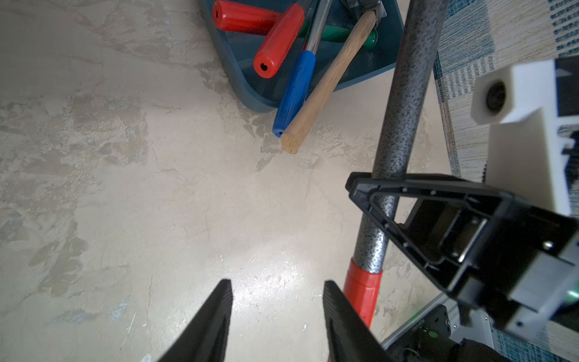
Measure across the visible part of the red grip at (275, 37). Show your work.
Real span: about 2.7 cm
Edge pixels: (267, 33), (290, 46)
Apparent span = sqrt((290 - 267)^2 + (46 - 33)^2) = 26 px
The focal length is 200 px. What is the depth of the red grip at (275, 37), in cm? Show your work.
Depth = focal length * real span / apparent span = 200 * 2.7 / 26 = 20.8 cm
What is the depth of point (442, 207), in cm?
14.0
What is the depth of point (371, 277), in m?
0.15
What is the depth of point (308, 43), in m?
0.27
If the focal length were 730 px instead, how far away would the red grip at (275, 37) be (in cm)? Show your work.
Depth = focal length * real span / apparent span = 730 * 2.7 / 26 = 75.8 cm
